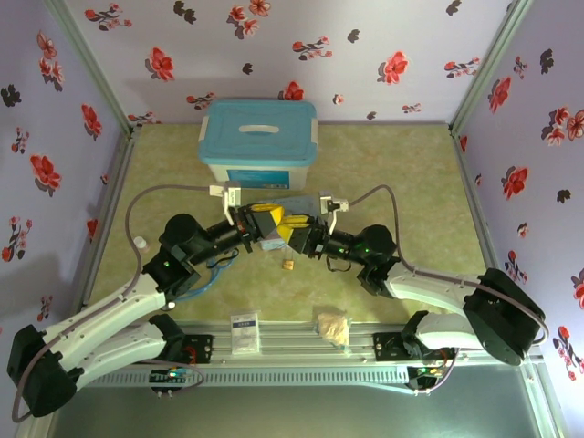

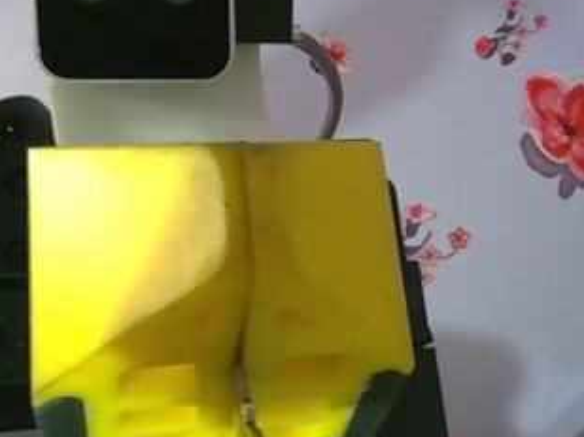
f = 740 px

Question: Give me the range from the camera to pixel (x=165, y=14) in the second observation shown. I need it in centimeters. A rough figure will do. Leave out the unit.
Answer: 16

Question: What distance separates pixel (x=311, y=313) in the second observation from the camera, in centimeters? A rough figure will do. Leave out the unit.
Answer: 8

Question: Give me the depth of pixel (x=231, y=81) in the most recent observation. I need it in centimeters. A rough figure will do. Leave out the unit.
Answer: 17

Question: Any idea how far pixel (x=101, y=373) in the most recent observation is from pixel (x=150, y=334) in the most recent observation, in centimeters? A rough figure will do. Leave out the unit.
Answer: 1

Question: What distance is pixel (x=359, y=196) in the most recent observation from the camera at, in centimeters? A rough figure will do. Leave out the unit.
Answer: 9

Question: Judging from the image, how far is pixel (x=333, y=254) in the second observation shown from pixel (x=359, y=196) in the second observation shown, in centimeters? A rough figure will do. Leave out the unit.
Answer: 1

